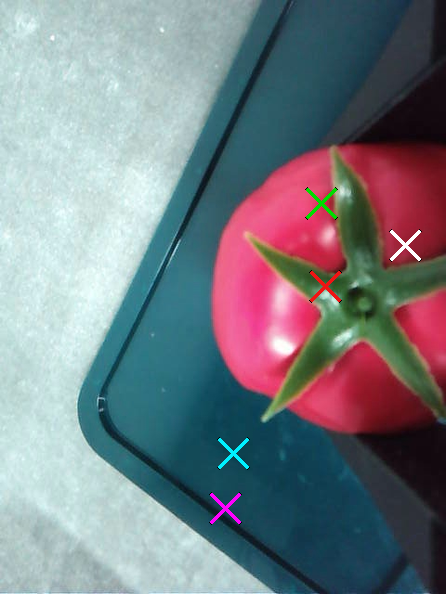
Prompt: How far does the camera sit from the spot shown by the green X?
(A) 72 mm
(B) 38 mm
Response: (A) 72 mm

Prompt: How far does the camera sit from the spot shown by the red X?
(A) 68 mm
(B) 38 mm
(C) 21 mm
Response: (A) 68 mm

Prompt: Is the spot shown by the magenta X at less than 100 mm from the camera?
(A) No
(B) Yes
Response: (A) No

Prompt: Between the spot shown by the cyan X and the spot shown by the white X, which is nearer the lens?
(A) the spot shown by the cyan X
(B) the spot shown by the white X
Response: (B) the spot shown by the white X

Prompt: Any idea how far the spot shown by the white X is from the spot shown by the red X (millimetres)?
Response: 14 mm

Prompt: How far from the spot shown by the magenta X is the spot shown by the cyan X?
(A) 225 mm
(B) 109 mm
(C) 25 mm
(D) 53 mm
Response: (C) 25 mm

